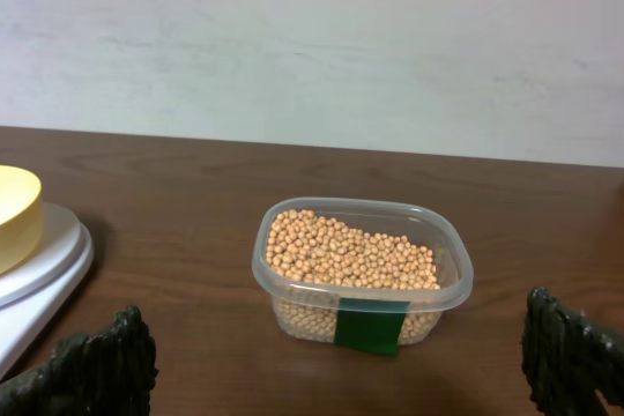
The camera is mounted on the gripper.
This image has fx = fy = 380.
Suppose the scale at 10,304 gets flicked horizontally so it crosses the whole picture before leaving. Does it go left or right? right
For a person standing where the camera is and facing the same way, which hand, right or left, is farther from the scale at 10,304? right
